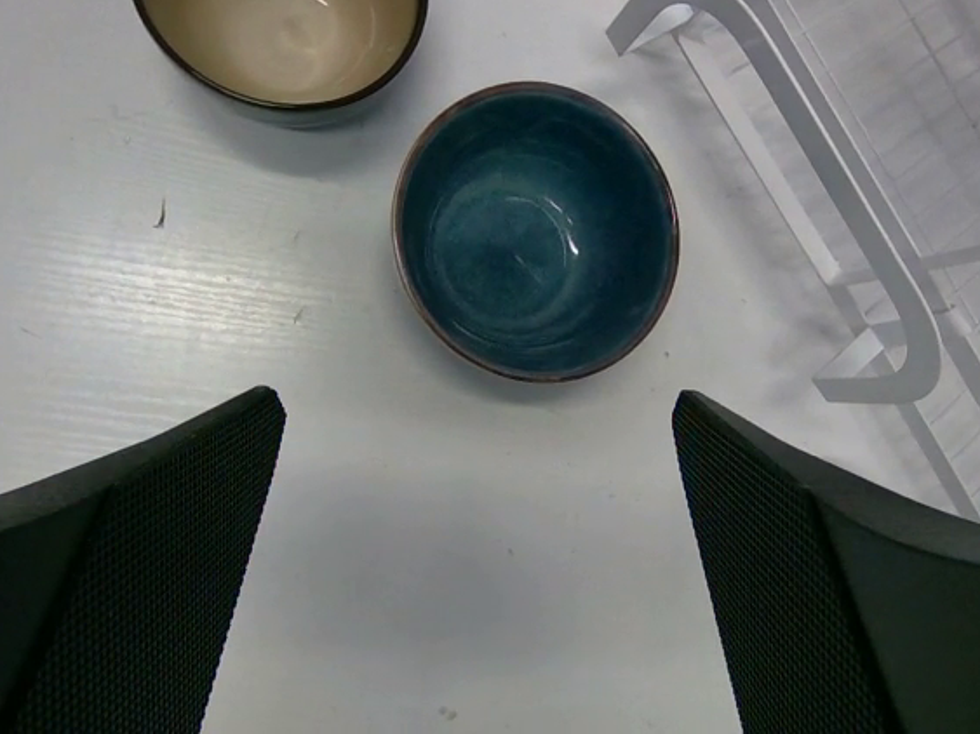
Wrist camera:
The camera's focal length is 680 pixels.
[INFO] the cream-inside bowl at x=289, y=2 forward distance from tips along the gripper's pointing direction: 10.2 in
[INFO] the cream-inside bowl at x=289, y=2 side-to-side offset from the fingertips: Left by 4.1 in
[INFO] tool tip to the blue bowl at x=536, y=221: 9.3 in
